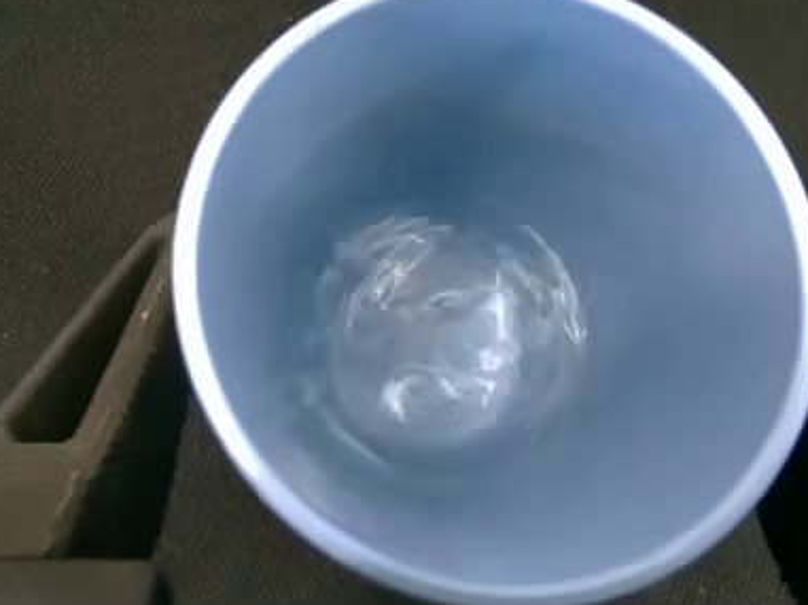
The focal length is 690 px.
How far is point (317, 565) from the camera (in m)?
0.158
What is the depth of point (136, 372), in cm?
8.6
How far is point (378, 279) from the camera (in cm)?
13.8
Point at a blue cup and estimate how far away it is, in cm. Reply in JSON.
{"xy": [501, 302], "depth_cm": 13.5}
